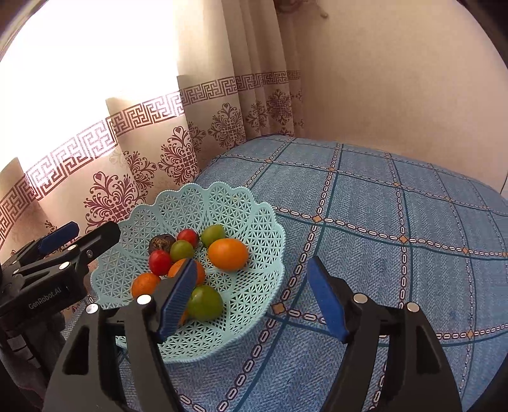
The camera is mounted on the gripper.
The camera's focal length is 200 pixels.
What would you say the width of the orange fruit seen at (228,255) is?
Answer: 0.04 metres
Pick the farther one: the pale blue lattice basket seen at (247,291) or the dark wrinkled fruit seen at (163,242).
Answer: the dark wrinkled fruit
